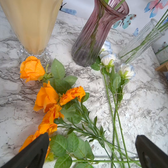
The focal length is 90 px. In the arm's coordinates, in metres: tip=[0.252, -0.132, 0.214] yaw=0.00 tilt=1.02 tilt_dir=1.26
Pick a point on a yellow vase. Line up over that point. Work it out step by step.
Yellow vase: pixel (31, 26)
Spot straight below the gripper: (61, 138)
Offset right in the picture ≈ -0.102 m
Offset up in the picture ≈ 0.180 m
Picture right, in the arm's axes = (cos(yaw), sin(yaw)) = (cos(0.00), sin(0.00)) = (1.000, 0.000)
Picture up, in the arm's axes = (-sin(yaw), cos(yaw)) = (0.000, 1.000)
Move = offset right × picture right + offset up × picture up = -0.102 × (1.000, 0.000) + 0.180 × (0.000, 1.000) = (-0.102, 0.180) m
New position = tip + move = (0.252, -0.132) + (-0.102, 0.180) = (0.150, 0.048) m
Length of the move = √((-0.102)² + 0.180²) = 0.207 m
Lined up before moving (within 0.02 m)? 0.207 ≥ 0.02, so no
